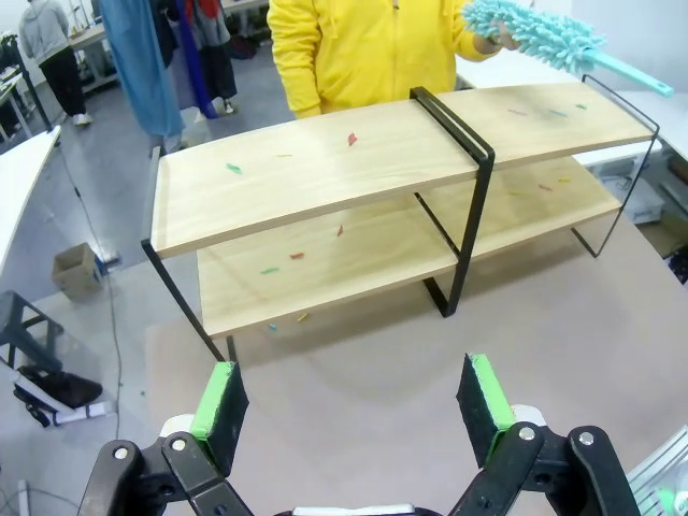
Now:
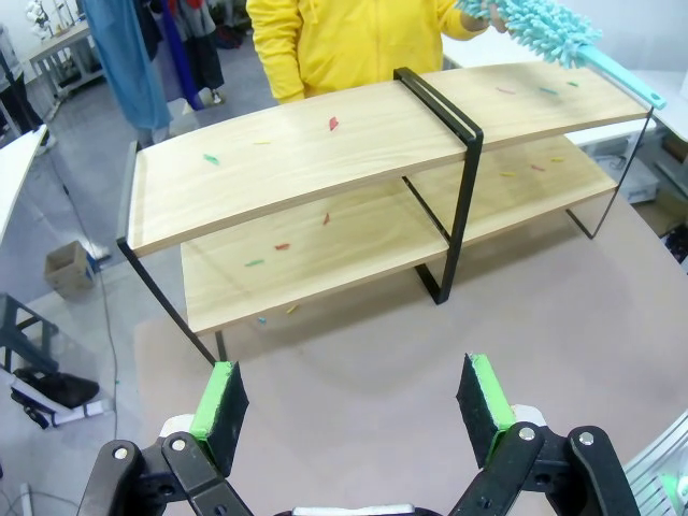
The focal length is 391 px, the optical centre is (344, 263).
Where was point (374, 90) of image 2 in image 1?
[391, 108]
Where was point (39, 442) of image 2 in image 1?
[39, 440]
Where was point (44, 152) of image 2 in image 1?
[57, 153]
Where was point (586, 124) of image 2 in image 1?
[593, 145]
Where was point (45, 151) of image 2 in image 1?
[58, 152]
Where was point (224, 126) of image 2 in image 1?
[246, 136]
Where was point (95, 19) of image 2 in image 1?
[111, 24]
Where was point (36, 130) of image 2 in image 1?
[50, 131]
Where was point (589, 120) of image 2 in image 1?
[596, 142]
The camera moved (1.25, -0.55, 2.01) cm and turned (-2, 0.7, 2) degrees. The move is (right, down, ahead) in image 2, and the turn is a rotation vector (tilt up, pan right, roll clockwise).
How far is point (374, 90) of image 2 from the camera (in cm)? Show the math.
In image 1: (391, 108)
Lens distortion: too large to triangulate
Depth by eye ≈ 52.7 cm
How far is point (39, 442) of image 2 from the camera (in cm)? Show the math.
In image 1: (39, 440)
Lens distortion: too large to triangulate
Depth by eye ≈ 131.7 cm
